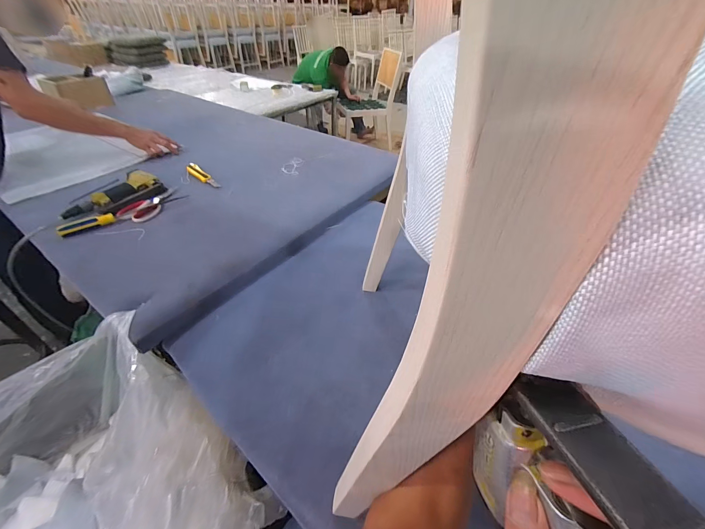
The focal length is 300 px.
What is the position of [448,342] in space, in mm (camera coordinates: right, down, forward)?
(42, 34, 132)

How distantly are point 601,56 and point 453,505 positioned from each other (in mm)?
329

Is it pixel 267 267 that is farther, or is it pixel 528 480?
pixel 267 267

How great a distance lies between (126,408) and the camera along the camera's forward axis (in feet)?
1.618

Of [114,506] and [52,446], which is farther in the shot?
[52,446]

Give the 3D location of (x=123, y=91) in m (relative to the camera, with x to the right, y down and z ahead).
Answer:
(-1.382, -1.047, 1.833)

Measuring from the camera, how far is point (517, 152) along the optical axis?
0.256ft

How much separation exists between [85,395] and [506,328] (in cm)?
97.5

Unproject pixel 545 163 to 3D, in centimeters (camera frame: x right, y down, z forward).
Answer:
(5.0, -2.6, 7.9)

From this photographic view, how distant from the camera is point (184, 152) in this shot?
3.899ft

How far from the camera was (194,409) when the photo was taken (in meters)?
0.579

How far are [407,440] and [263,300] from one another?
0.510m

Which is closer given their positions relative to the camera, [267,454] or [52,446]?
[267,454]

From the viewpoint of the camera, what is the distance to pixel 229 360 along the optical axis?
560 millimetres

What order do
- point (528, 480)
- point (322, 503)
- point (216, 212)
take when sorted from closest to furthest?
point (528, 480) < point (322, 503) < point (216, 212)

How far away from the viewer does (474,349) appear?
0.439ft

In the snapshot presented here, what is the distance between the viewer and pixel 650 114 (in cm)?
6.9

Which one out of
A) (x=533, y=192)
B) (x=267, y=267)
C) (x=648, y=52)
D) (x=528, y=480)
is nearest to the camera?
(x=648, y=52)

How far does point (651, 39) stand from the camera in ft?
0.200

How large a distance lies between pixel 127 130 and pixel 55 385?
2.839ft

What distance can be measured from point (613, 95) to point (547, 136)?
0.045ft

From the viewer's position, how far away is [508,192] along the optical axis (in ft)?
0.280
